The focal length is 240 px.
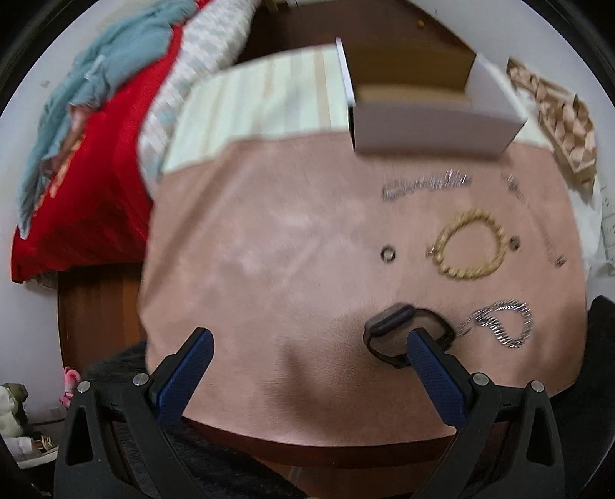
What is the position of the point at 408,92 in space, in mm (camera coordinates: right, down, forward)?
(126, -213, 224)

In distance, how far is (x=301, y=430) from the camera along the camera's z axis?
18.2cm

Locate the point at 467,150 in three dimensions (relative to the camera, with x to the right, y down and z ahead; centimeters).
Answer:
(17.2, -12.0, 19.4)

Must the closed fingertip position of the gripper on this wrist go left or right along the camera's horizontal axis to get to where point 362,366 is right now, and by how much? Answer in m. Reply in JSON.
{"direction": "right", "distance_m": 0.046}

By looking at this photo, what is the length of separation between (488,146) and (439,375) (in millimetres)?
243

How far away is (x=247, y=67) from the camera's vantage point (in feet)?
0.956

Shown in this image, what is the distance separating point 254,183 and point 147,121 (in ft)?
0.800

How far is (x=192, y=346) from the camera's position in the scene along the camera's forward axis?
0.090 meters

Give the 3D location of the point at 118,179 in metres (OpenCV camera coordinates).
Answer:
(-0.297, -0.127, 0.261)

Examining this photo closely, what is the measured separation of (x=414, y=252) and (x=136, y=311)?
1.016 m

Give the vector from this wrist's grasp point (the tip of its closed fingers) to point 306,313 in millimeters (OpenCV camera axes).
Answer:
(-2, 12, 72)

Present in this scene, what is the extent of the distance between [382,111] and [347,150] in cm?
6.8

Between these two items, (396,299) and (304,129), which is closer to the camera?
(396,299)

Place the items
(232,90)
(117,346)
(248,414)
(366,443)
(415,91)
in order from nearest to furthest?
(366,443)
(248,414)
(415,91)
(232,90)
(117,346)

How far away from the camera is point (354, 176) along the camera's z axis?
0.218 m

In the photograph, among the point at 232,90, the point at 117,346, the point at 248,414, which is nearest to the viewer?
the point at 248,414

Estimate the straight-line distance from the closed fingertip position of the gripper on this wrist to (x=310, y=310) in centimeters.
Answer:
7.2

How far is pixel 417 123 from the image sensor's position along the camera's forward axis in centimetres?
17.0

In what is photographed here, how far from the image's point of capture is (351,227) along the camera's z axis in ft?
0.687

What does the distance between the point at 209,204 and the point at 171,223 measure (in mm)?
59

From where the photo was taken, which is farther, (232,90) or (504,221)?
(232,90)

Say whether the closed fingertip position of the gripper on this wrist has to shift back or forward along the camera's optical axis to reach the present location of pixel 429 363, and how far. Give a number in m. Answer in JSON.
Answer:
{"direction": "back", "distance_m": 0.046}

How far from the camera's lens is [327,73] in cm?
25.1

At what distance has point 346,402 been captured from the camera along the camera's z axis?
0.181m

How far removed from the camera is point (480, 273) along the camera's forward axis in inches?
6.96

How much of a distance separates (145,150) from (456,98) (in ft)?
1.458

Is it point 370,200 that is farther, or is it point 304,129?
point 304,129
